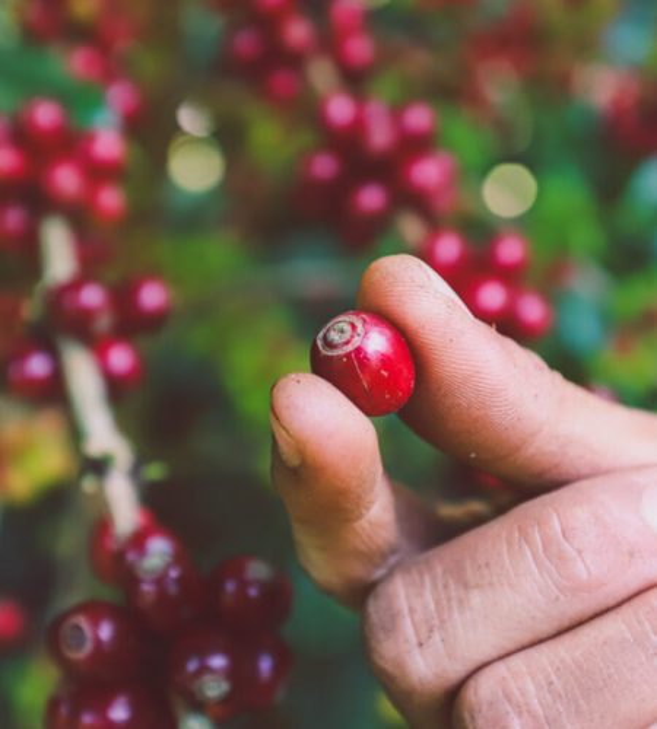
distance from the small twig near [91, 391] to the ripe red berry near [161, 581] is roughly 4.6 centimetres
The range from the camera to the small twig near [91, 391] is 23.4 centimetres.
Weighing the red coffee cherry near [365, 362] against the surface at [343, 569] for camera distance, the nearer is the red coffee cherry near [365, 362].
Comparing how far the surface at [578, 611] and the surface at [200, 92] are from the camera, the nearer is the surface at [578, 611].
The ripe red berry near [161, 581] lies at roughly 20.0 centimetres from the camera.
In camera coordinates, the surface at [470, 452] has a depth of 19.4 centimetres.
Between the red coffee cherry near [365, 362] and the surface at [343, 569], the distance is 4.3 centimetres.
